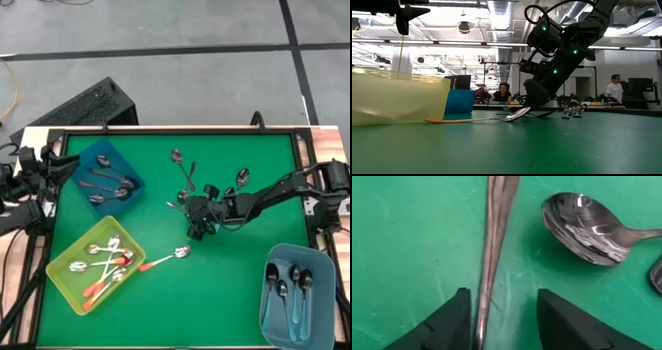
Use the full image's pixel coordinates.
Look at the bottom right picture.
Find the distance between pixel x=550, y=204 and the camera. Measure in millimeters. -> ~116 mm.
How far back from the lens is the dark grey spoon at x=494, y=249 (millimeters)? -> ~120 mm.
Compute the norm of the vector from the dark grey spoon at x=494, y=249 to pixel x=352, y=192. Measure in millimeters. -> ~74 mm.
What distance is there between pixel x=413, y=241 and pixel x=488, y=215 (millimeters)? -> ~38 mm.
